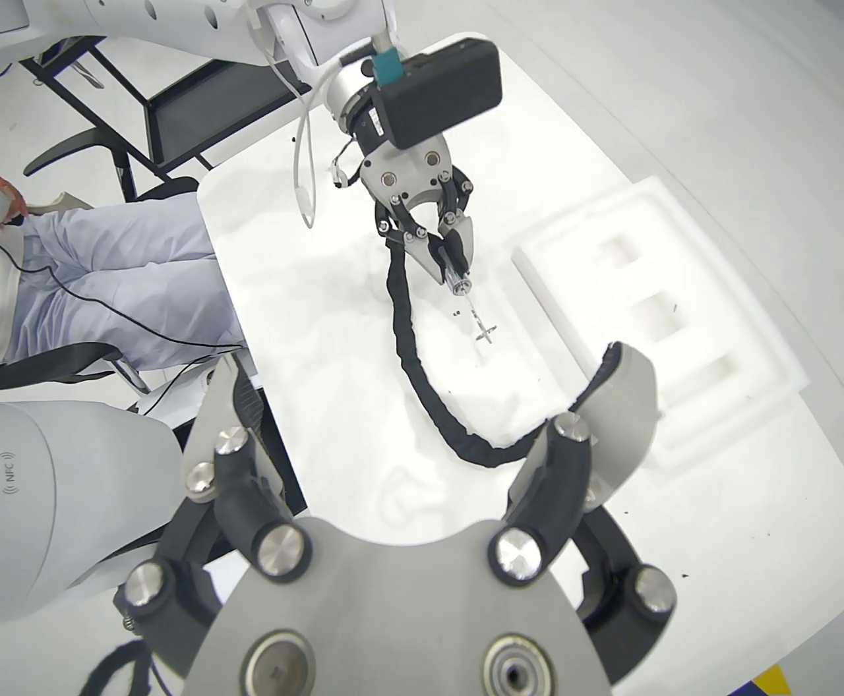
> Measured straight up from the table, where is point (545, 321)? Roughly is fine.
roughly 0 mm
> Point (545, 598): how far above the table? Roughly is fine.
roughly 355 mm
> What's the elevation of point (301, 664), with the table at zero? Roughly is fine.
roughly 367 mm
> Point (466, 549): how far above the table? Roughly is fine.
roughly 352 mm
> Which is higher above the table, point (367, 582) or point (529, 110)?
point (367, 582)
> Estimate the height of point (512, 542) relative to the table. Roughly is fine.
roughly 352 mm
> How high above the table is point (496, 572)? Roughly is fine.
roughly 355 mm
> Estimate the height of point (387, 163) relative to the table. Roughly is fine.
roughly 209 mm
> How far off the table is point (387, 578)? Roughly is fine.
roughly 357 mm
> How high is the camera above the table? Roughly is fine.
roughly 419 mm
